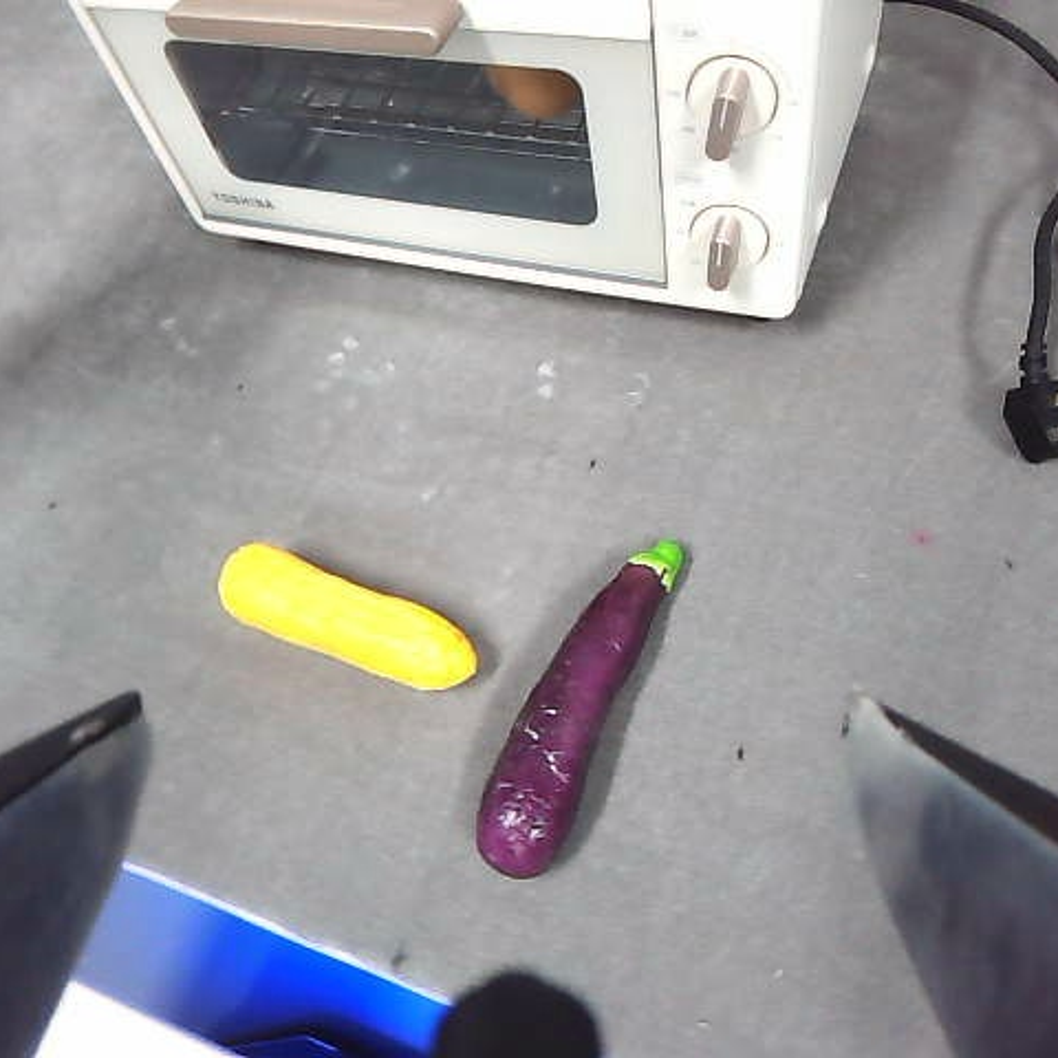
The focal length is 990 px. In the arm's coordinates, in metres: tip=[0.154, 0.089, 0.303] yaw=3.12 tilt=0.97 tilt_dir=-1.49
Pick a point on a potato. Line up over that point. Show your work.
Potato: pixel (532, 91)
Spot straight below the gripper: (596, 1027)
Gap right in the picture ≈ -0.005 m
Gap up in the picture ≈ 0.346 m
Picture right, in the arm's axes = (cos(yaw), sin(yaw)) = (cos(3.12), sin(3.12)) = (-1.000, 0.022)
Picture up, in the arm's axes = (-sin(yaw), cos(yaw)) = (-0.022, -1.000)
Move = gap right × picture right + gap up × picture up = -0.005 × (-1.000, 0.022) + 0.346 × (-0.022, -1.000) = (-0.003, -0.346) m
Goal = tip + move = (0.154, 0.089) + (-0.003, -0.346) = (0.151, -0.257) m
Distance to move = √((-0.003)² + (-0.346)²) = 0.346 m
Lined up already (within 0.02 m)? 0.346 ≥ 0.02, so no
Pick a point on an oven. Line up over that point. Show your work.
Oven: pixel (792, 91)
Spot straight below the gripper: (596, 1027)
Gap right in the picture ≈ 0.096 m
Gap up in the picture ≈ 0.304 m
Picture right, in the arm's axes = (cos(yaw), sin(yaw)) = (cos(3.12), sin(3.12)) = (-1.000, 0.022)
Picture up, in the arm's axes = (-sin(yaw), cos(yaw)) = (-0.022, -1.000)
Move = gap right × picture right + gap up × picture up = 0.096 × (-1.000, 0.022) + 0.304 × (-0.022, -1.000) = (-0.103, -0.302) m
Goal = tip + move = (0.154, 0.089) + (-0.103, -0.302) = (0.051, -0.213) m
Distance to move = √((-0.103)² + (-0.302)²) = 0.319 m
Lined up already (within 0.02 m)? 0.319 ≥ 0.02, so no
